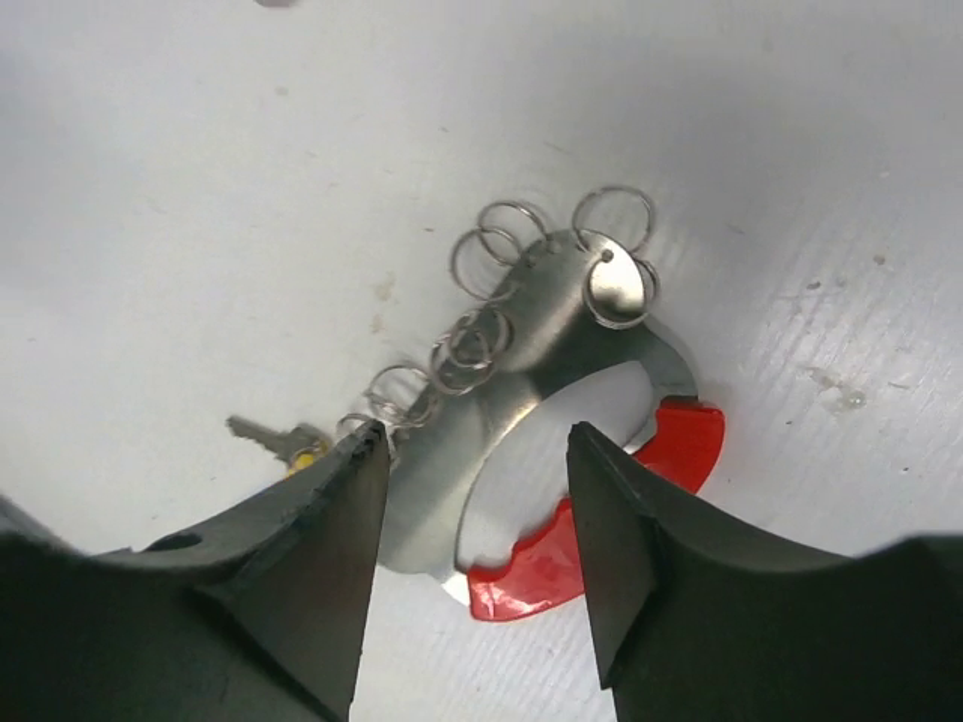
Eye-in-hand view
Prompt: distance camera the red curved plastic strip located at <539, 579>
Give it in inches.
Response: 8.2

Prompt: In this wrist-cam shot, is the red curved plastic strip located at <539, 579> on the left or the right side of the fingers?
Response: right

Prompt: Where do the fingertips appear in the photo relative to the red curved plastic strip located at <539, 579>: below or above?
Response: above

